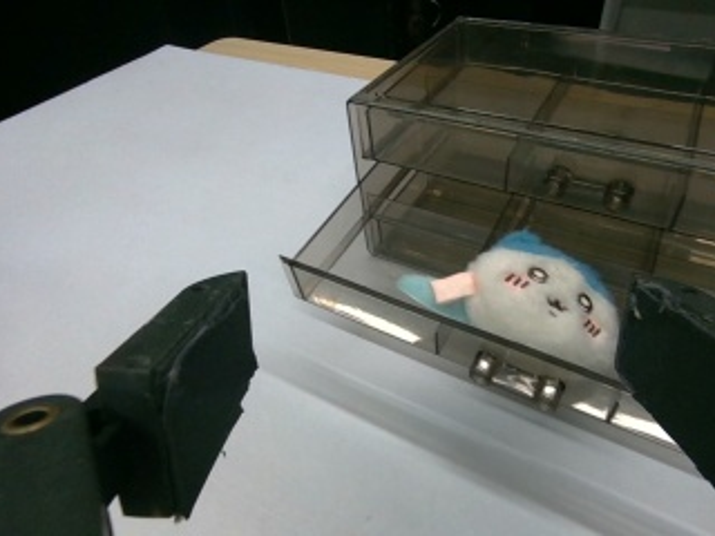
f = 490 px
Input: How far is point (x=322, y=195) from where the picture was taken? No need to be exact.
Output: Maybe 36 cm.
Input: Of point (x=63, y=336) and point (x=173, y=85), is the latter farther from the camera? Yes or no?
Output: yes
Input: Point (x=434, y=365) is how far from the camera? No need to be exact.
Output: I'd say 24 cm.
Input: what is distance of point (x=611, y=166) to the camera
No need to be exact.
Output: Its depth is about 19 cm.
Input: Estimate how far from the lens point (x=702, y=123) is. No need to be exact.
Output: It's 23 cm away.
